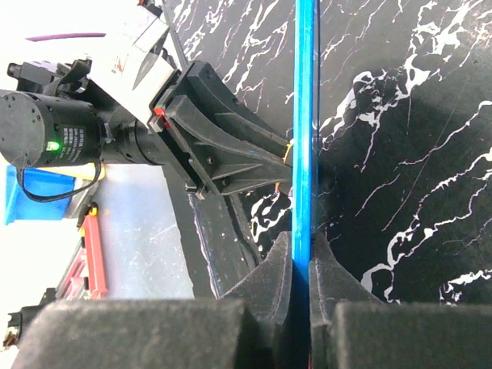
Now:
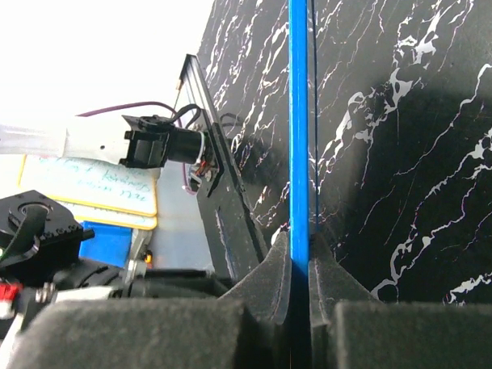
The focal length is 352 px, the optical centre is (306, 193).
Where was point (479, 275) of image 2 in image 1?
[479, 270]
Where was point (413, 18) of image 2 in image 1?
[437, 4]
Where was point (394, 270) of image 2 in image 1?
[391, 256]
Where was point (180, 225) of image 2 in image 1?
[135, 176]
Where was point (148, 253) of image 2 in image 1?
[93, 206]
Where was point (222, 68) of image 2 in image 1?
[197, 12]
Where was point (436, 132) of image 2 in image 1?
[450, 128]
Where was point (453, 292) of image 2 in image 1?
[451, 283]
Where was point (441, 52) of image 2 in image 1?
[465, 47]
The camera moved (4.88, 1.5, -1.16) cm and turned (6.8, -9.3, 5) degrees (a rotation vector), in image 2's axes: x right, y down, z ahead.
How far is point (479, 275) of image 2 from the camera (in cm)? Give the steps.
Same point in image 1: (479, 270)
Lens distortion: small
Without the rotation = (479, 270) rotated by (-6.8, 9.3, -5) degrees = (574, 305)
Disparity in x = 574 − 479 = 95 px
Pixels from centre = 574 − 306 = 268 px
Depth = (focal length × move right − pixels from centre × move ahead) / disparity = (352 × 4.88 − 268 × (-1.16)) / 95 = (1717.76 − (-310.88)) / 95 = 2028.64 / 95 = 21.4 cm
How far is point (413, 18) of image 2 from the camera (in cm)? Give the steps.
Same point in image 1: (437, 4)
Lens distortion: small
Without the rotation = (437, 4) rotated by (-6.8, 9.3, -5) degrees = (481, 31)
Disparity in x = 481 − 413 = 68 px
Pixels from centre = 481 − 306 = 175 px
Depth = (focal length × move right − pixels from centre × move ahead) / disparity = (352 × 4.88 − 175 × (-1.16)) / 68 = (1717.76 − (-203)) / 68 = 1920.76 / 68 = 28.2 cm
